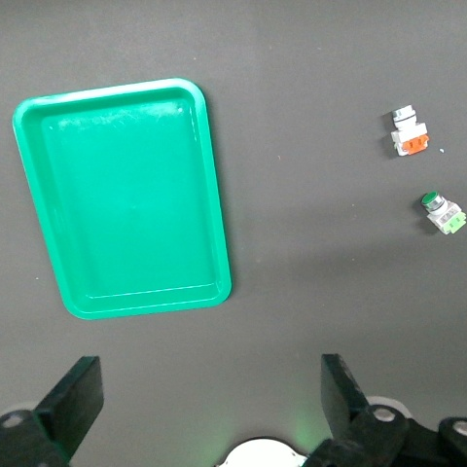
Horizontally, the green tray @ (122, 200) is offset from the gripper to the left.
The green tray @ (122, 200) lies at roughly 563 millimetres from the camera.
